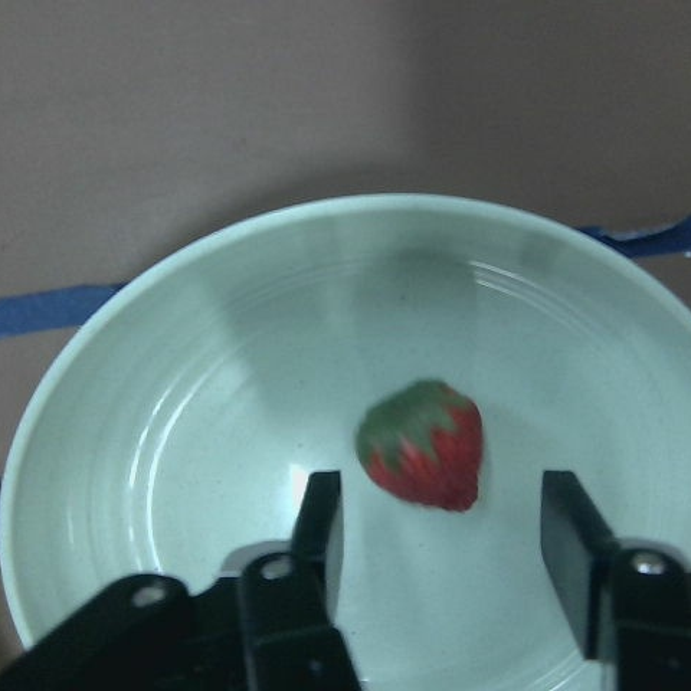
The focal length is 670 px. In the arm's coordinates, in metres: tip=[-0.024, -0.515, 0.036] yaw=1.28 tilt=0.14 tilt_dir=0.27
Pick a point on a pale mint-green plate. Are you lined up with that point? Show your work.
Pale mint-green plate: pixel (226, 377)
Going straight down, the gripper lands at: (437, 475)
Error right in the image ≈ -0.053 m
Error up in the image ≈ 0.025 m
Image right, in the arm's axes = (cos(yaw), sin(yaw)) = (cos(1.28), sin(1.28)) = (0.287, 0.958)
Image up, in the arm's axes = (-sin(yaw), cos(yaw)) = (-0.958, 0.287)
Move = error right · image right + error up · image up = -0.053 · (0.287, 0.958) + 0.025 · (-0.958, 0.287) = (-0.039, -0.044) m
Goal = tip + move = (-0.024, -0.515) + (-0.039, -0.044) = (-0.063, -0.559) m
Length of the move = √((-0.039)² + (-0.044)²) = 0.059 m
Lined up (within 0.02 m)? 0.059 ≥ 0.02, so no
